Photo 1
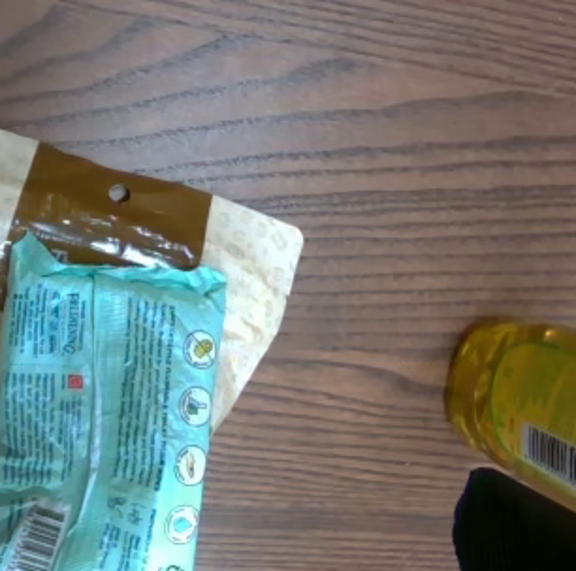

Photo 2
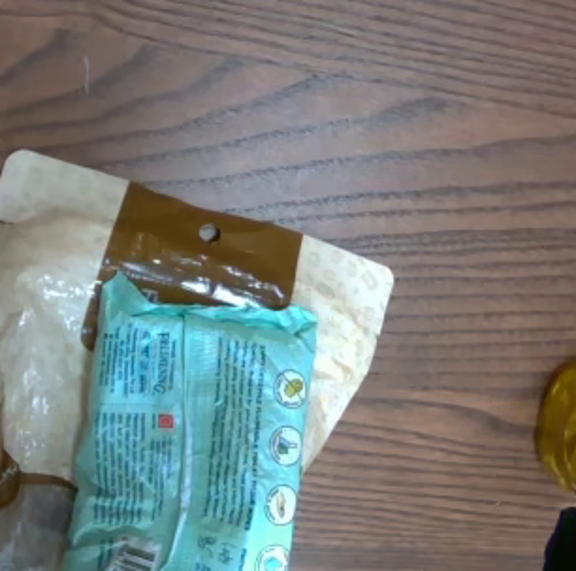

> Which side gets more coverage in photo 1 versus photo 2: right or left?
right
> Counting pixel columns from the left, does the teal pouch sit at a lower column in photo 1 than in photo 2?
yes
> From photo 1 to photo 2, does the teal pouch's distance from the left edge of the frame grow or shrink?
grow
